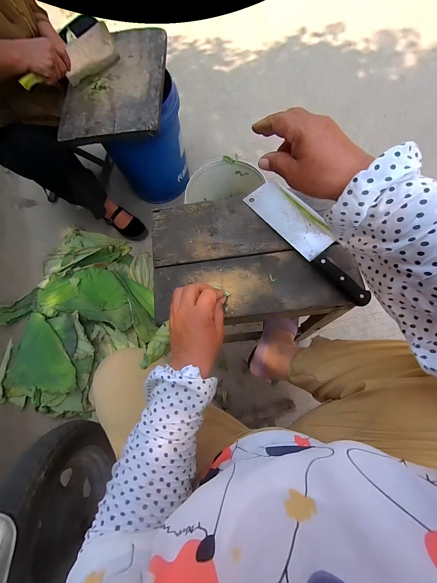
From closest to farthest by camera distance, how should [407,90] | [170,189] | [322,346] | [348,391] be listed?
[348,391] → [322,346] → [170,189] → [407,90]

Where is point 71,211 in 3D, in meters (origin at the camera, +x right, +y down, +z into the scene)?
(-0.689, -0.378, 1.104)

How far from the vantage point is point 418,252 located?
8.99 inches

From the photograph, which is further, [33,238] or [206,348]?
[33,238]

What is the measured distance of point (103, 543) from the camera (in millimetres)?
249

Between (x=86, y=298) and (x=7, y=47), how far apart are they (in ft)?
2.21

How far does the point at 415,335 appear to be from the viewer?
28.0 centimetres

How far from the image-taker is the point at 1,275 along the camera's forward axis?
992 millimetres

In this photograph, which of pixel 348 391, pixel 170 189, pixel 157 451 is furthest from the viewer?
pixel 170 189

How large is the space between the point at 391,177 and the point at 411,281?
0.11 meters

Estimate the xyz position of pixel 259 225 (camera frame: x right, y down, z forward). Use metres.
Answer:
(0.079, -0.125, 0.448)

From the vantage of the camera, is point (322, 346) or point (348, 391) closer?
point (348, 391)

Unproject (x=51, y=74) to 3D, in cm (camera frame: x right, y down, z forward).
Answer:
(-44.2, -57.3, 61.9)

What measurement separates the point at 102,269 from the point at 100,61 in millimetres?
650

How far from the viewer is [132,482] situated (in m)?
0.28

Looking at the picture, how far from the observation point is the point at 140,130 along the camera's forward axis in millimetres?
661

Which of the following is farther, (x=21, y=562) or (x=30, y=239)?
(x=30, y=239)

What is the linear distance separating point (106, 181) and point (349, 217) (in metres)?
1.22

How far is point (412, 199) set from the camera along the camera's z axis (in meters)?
0.22

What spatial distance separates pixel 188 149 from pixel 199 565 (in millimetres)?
1358

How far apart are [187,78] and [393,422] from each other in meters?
1.83

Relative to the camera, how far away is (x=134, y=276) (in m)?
0.90

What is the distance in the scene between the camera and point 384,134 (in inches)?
45.90
